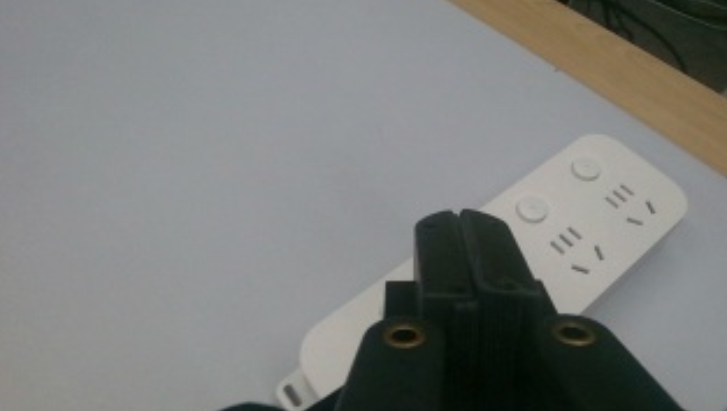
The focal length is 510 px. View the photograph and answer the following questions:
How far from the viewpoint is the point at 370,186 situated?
0.952ft

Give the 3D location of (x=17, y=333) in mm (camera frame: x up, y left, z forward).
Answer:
(-59, 159, 243)

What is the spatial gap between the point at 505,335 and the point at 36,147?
1.054 ft

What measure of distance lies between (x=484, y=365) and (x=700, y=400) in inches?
8.21

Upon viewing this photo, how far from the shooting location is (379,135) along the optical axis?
313 mm

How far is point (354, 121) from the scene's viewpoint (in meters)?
0.320

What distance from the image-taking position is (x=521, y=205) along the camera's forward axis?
0.242m

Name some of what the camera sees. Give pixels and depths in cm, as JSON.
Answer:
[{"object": "power strip", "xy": [558, 247], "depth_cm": 23.0}]

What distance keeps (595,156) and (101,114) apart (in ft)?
0.963

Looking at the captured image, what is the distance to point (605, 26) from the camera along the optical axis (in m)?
1.538

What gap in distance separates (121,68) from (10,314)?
17.5 cm

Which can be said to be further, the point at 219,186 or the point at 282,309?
the point at 219,186

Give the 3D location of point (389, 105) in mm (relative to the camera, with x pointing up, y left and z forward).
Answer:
(64, -17, 328)

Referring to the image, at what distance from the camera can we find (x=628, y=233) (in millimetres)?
234

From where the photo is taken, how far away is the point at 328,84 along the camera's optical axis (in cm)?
34.0

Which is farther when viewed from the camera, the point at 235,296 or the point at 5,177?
the point at 5,177

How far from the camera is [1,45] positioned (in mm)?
363

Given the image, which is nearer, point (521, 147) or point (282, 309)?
point (282, 309)
